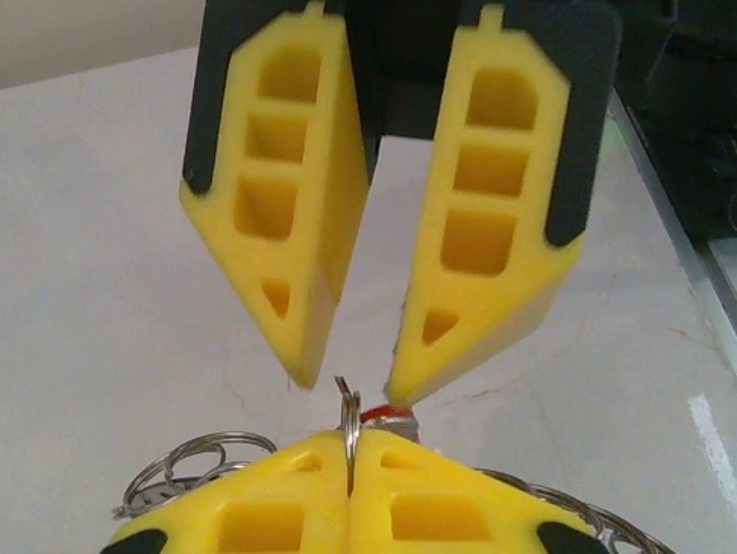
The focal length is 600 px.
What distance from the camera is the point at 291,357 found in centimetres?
10.0

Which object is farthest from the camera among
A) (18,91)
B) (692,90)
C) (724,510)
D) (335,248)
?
(18,91)

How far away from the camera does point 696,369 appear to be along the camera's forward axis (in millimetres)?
300

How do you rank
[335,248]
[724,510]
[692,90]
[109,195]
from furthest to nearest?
[109,195] → [692,90] → [724,510] → [335,248]

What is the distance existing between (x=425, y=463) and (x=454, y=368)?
22 mm

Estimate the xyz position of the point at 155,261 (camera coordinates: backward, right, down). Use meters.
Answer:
(-0.429, -0.156, -0.011)

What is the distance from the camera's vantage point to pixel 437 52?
5.22 inches

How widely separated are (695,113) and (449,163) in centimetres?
33.5

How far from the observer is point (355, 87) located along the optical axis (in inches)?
4.59

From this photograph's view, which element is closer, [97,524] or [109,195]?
[97,524]

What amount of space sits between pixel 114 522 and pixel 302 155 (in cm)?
28.1

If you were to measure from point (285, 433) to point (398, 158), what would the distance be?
0.22m

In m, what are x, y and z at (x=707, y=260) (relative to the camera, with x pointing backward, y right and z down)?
(-0.337, 0.188, -0.010)

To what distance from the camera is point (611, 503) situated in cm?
27.1

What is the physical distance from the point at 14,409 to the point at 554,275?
385mm

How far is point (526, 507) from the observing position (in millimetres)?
70

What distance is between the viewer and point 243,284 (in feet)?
0.33

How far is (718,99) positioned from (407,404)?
0.35 meters

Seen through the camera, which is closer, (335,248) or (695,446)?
(335,248)

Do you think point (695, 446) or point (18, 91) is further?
point (18, 91)

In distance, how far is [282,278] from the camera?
0.10 meters

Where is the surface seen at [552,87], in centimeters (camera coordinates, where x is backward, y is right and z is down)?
(-9.5, 3.0, -3.1)

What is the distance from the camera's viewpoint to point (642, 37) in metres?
0.12
